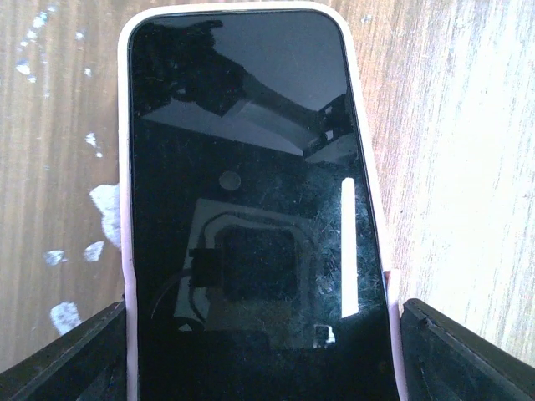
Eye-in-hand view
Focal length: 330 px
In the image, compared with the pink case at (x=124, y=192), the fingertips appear lower.
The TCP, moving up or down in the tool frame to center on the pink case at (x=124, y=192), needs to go 3.4 cm up.
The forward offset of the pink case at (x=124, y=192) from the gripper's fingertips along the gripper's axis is 1.7 cm.
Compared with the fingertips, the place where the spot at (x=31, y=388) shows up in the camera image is lower.
